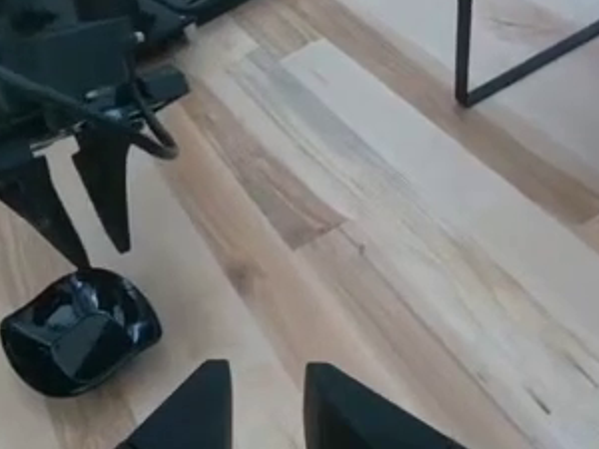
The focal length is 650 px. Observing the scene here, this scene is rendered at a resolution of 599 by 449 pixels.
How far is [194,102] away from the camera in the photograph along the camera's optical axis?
53.0 centimetres

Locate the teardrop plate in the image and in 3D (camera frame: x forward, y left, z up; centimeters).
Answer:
(80, 336), at (35.9, 12.6, -6.4)

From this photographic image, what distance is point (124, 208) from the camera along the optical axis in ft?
1.27

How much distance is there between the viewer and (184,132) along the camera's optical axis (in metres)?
0.51

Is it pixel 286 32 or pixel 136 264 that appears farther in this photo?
pixel 286 32

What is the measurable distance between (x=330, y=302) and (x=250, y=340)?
5.1 cm

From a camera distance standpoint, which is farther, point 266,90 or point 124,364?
point 266,90

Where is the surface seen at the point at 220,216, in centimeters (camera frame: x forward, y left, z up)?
(44.2, 5.4, 0.5)

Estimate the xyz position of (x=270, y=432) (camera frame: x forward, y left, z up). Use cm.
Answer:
(33.4, 1.5, -10.8)

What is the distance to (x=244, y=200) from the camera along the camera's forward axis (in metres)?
0.45

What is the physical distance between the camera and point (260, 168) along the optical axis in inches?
18.28

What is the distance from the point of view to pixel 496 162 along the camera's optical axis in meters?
0.43

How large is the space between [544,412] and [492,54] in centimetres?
27.3

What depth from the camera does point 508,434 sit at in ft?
1.03

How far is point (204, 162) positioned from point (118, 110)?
10.4 cm

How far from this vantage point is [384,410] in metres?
0.09

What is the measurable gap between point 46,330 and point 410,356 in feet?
0.67

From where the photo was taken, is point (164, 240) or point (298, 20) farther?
point (298, 20)
